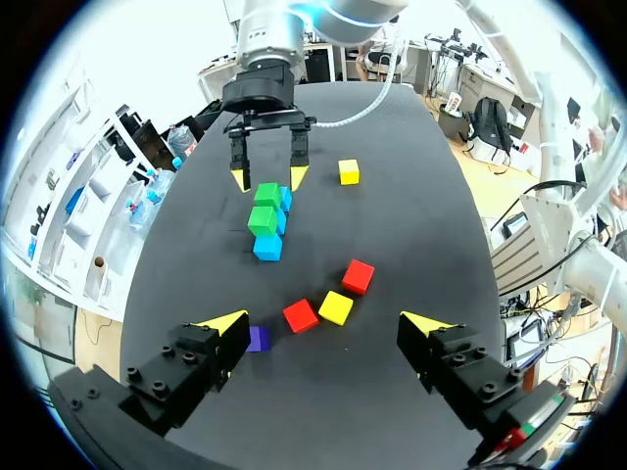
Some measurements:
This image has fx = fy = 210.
[request] After rotating the photo 90 degrees counterclockwise, is the green cube at (262, 222) higher or lower than the red cube at (358, 276)?
[reply] lower
[request] Put a dot at the midpoint of the red cube at (358, 276) and the green cube at (262, 222): is the red cube at (358, 276) to the dot's left or right?
[reply] right
[request] If the photo is rotated 90 degrees clockwise, which ends up farther right: the yellow cube at (336, 305) or the green cube at (262, 222)?
[reply] the green cube
